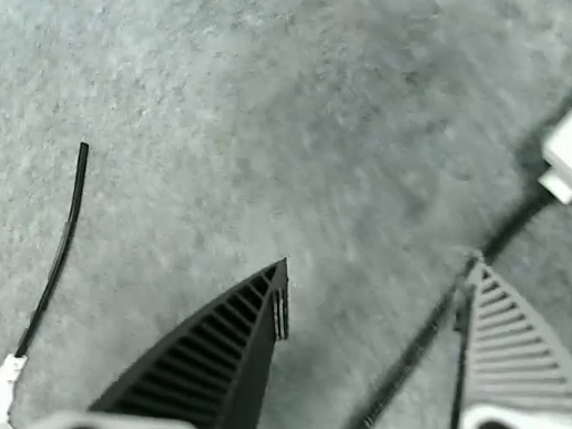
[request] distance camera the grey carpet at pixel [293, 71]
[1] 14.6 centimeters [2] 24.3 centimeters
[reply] [2] 24.3 centimeters
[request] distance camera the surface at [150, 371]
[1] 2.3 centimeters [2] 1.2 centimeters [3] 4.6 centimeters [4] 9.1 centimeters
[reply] [4] 9.1 centimeters
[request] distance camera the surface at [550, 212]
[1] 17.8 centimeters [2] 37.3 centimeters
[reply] [1] 17.8 centimeters
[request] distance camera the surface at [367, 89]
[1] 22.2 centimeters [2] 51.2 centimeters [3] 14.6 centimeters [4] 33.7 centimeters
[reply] [1] 22.2 centimeters
